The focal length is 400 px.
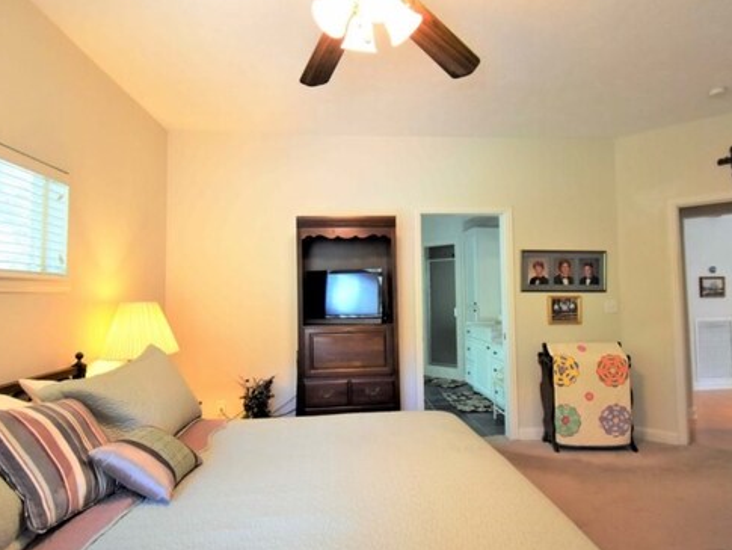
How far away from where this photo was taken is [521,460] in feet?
10.0

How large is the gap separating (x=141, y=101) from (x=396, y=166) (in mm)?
2028

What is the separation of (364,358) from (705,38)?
289cm

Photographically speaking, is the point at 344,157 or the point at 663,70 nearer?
the point at 663,70

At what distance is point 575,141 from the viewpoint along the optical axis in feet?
11.9

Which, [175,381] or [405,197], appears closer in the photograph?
[175,381]

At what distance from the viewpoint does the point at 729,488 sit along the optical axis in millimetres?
2556

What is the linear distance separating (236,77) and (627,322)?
376 cm

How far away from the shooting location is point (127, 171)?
2.77 m

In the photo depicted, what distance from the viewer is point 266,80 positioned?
2.59 metres

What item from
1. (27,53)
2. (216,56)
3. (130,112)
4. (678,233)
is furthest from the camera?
(678,233)

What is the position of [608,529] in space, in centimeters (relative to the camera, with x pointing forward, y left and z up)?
(213, -132, -138)

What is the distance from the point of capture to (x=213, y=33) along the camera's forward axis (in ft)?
6.99

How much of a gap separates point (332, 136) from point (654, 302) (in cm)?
318

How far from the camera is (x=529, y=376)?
3534 mm

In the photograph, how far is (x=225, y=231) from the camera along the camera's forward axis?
341cm

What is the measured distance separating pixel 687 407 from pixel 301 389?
10.6ft

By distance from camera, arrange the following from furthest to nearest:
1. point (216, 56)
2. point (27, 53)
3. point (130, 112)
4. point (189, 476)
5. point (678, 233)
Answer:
point (678, 233), point (130, 112), point (216, 56), point (27, 53), point (189, 476)

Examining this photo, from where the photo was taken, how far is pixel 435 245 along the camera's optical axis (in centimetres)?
622

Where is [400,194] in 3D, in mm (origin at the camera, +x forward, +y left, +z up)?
(3530, -314, 725)

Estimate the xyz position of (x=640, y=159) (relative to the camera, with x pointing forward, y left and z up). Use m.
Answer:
(3.50, -2.46, 1.03)

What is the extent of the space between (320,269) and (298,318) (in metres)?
0.48

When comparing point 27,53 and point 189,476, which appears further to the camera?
point 27,53
